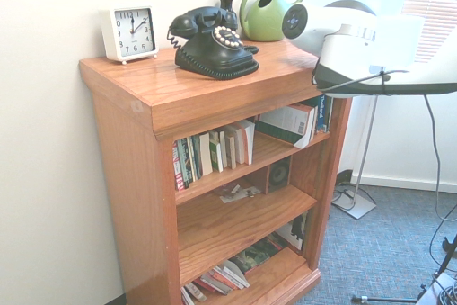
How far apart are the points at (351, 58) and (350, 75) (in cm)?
3.0
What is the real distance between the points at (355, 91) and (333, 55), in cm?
7.9
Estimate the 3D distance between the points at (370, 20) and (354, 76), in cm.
10.5
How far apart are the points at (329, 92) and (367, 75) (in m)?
0.076
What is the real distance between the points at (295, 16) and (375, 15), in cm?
14.6
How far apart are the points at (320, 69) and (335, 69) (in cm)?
3.3
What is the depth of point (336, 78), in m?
0.677
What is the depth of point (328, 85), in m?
0.690
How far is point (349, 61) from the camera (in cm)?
67.0
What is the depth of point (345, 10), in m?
0.670
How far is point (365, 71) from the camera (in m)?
0.679
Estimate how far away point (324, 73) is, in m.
0.692
